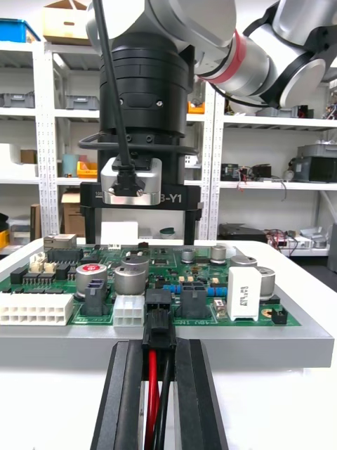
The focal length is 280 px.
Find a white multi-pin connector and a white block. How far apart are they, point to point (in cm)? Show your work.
White multi-pin connector: pixel (36, 308), depth ≈ 13.8 cm
White block: pixel (244, 292), depth ≈ 15.3 cm
Offset across the image ≈ 10.9 cm
Depth offset = 15.3 - 13.8 = 1.5 cm
Total distance = √(offset across the image² + depth offset²) = √(10.9² + 1.5²) = 11.0 cm
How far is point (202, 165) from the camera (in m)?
2.443
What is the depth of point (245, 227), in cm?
289.6
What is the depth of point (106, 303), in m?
0.160
